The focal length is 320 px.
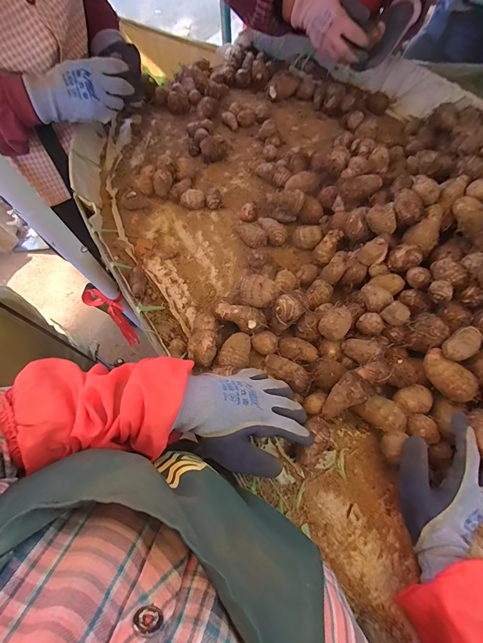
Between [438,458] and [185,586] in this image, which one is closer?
[185,586]

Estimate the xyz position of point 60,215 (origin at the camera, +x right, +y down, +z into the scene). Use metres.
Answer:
(-0.370, -0.217, 0.649)

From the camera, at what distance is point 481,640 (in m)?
0.266

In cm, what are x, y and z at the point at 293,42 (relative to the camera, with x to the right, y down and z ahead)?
(13.2, -70.8, 80.4)

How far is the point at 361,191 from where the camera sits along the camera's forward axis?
0.508 m

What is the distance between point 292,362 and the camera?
44.0 centimetres

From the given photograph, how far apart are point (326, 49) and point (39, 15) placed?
1.651 feet

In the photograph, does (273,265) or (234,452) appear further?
(273,265)

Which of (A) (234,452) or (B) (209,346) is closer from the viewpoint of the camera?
(A) (234,452)

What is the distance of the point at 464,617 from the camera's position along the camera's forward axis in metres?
0.276

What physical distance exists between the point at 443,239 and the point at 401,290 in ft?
0.364

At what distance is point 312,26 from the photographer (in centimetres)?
62.7

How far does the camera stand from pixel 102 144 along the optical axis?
0.671m

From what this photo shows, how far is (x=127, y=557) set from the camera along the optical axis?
0.176 metres

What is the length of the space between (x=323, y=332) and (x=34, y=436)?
0.344m

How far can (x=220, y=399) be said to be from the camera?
318 millimetres

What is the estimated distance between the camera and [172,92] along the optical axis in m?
0.732

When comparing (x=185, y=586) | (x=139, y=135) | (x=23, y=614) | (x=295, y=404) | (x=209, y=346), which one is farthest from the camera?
(x=139, y=135)

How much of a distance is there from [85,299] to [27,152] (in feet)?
0.928

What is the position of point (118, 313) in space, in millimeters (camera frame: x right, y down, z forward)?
(-240, -15, 621)

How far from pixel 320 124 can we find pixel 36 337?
853 millimetres

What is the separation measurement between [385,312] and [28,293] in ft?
5.239

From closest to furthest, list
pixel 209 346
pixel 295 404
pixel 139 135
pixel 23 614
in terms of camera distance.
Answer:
pixel 23 614, pixel 295 404, pixel 209 346, pixel 139 135
